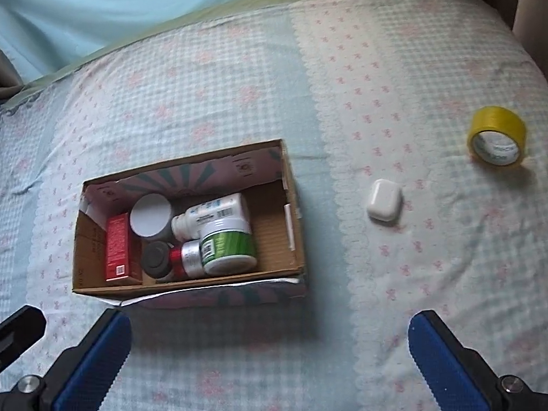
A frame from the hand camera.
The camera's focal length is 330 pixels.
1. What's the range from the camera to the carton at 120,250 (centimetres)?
~44.7 centimetres
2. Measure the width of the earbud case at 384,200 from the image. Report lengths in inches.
~1.8 inches
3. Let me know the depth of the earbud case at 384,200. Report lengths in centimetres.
~42.0 centimetres
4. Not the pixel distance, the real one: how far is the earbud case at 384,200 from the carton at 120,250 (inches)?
~14.9 inches
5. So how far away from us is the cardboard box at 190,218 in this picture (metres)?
~0.438 metres
